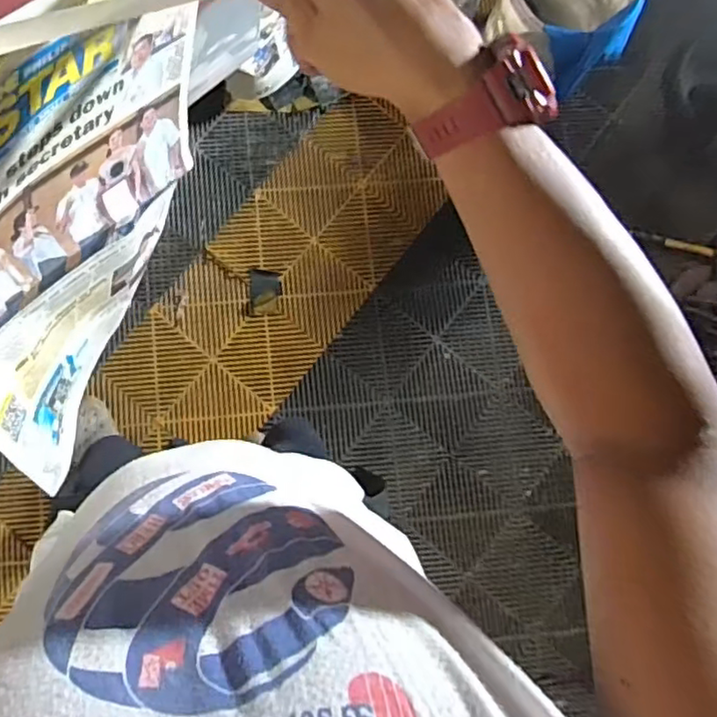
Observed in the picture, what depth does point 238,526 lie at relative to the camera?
38.5 centimetres

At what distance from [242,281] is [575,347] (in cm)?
127.0

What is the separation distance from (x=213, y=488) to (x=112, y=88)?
1.019ft

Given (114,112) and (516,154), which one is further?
(114,112)

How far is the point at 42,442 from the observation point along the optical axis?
2.099ft

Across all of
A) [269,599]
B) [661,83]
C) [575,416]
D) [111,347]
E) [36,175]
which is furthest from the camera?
[661,83]

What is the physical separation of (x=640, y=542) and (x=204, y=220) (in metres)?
1.390

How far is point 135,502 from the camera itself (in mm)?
426

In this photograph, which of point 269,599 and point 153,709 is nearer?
point 153,709

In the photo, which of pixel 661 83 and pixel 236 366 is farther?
pixel 661 83

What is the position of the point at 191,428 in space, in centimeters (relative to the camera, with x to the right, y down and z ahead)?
(-41.2, 16.6, 150.1)

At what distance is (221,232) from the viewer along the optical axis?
5.087 ft

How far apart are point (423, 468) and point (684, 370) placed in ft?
4.234

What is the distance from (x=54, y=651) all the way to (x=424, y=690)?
0.168m

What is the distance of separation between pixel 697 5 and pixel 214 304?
4.983ft

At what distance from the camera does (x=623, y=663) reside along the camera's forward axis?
30.2cm

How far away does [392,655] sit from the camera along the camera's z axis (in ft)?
0.952

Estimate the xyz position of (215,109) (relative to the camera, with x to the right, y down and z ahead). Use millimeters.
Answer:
(-378, -660, 1558)

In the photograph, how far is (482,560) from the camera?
1.572 meters

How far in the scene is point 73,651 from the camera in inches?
11.44

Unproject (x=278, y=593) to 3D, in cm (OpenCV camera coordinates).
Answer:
(-4.2, 11.5, 32.2)

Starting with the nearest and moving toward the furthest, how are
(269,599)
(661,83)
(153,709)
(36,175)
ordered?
(153,709) → (269,599) → (36,175) → (661,83)

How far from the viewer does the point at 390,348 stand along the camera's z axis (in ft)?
5.306
